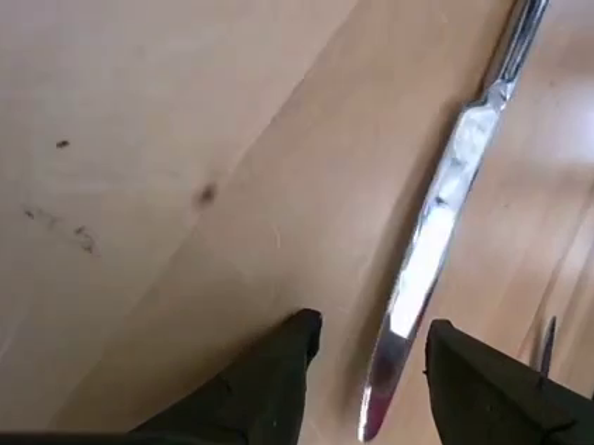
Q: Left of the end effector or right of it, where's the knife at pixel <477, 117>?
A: Right.
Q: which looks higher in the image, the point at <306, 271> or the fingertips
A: The point at <306, 271>.
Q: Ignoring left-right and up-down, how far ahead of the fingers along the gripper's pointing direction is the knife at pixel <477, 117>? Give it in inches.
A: Roughly 1.7 inches.
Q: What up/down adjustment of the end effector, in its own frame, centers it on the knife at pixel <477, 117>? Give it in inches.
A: Up by 1.9 inches.
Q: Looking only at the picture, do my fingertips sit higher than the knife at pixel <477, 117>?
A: No.
